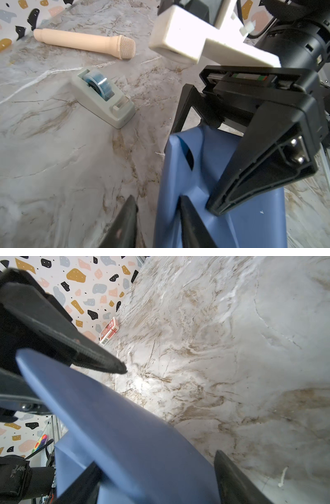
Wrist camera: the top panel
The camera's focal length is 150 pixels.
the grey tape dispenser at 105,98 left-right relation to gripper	left
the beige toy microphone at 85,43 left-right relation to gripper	left
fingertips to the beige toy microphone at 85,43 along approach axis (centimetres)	33
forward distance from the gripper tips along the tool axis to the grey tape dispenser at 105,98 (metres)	0.19
